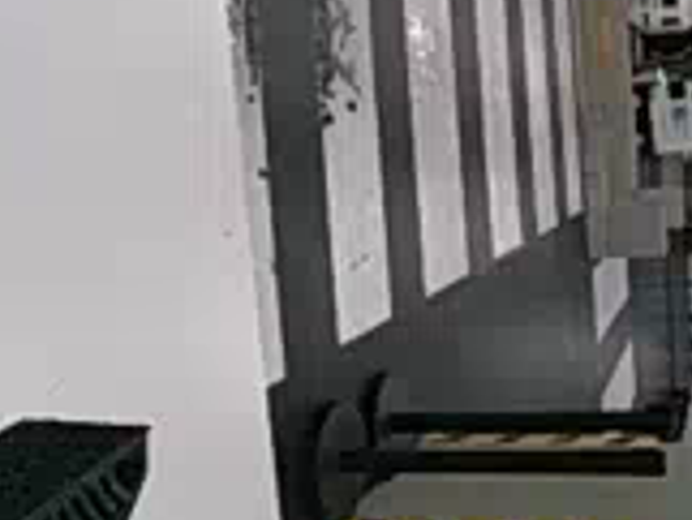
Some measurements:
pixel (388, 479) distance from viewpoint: 2.85 m
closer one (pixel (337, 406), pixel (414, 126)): pixel (337, 406)
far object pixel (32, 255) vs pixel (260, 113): pixel (260, 113)
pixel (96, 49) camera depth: 0.58 m
